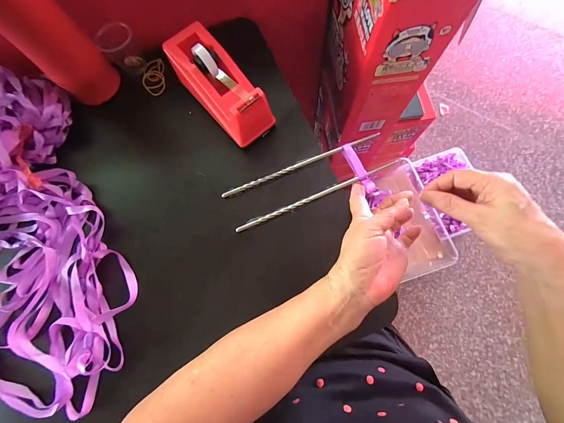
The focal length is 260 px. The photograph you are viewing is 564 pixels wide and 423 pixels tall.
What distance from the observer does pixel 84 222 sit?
1.111 feet

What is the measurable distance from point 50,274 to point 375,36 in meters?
0.49

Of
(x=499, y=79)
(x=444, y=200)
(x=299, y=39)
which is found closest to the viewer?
(x=444, y=200)

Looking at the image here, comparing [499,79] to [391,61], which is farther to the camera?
[499,79]

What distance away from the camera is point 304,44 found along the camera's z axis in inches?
20.33

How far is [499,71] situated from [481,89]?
0.15 metres

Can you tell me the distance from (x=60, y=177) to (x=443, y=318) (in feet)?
3.98

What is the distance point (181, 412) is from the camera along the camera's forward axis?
220mm

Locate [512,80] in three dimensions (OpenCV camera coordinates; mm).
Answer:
(1161, -658, 1315)

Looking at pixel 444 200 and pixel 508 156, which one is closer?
pixel 444 200

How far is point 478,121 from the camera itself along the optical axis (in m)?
1.22

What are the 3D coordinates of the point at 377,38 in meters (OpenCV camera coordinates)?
(0.116, -0.210, 0.318)

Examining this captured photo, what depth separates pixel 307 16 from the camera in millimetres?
486

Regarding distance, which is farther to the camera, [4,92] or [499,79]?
[499,79]

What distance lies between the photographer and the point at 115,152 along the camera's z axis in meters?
0.41

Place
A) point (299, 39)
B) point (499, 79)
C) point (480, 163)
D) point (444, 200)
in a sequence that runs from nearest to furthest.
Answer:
point (444, 200) < point (299, 39) < point (480, 163) < point (499, 79)

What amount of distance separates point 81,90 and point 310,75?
0.41 metres

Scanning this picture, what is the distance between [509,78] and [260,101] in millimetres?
1644

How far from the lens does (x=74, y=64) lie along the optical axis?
1.074 feet

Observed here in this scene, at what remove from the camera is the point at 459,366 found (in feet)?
3.14

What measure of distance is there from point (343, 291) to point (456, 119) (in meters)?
1.34

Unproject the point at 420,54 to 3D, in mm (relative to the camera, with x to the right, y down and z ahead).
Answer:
(182, -208, 345)

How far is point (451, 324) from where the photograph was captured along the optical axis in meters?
1.00
